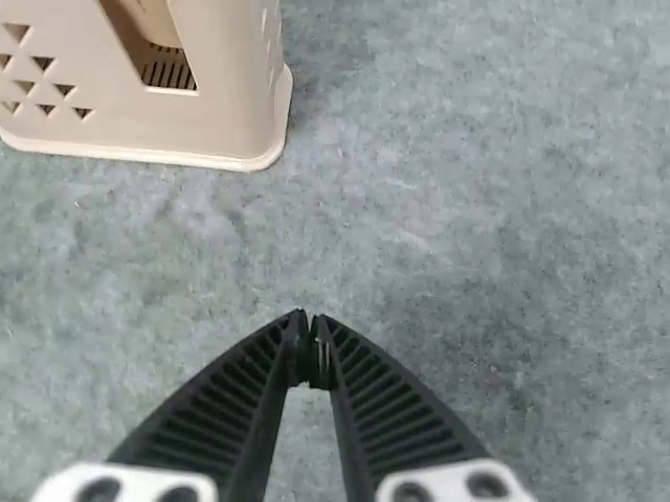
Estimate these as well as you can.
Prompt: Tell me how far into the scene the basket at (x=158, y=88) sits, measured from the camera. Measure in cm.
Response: Approximately 19.9 cm.

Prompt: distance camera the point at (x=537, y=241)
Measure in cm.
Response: Approximately 23.1 cm.

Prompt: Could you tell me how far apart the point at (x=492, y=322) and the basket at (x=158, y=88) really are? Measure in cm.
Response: Approximately 17.8 cm.

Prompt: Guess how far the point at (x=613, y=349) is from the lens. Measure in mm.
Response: Approximately 214 mm.

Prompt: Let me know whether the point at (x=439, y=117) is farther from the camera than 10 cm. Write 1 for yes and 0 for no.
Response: 1

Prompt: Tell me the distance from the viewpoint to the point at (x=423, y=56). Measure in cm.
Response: Approximately 27.0 cm.

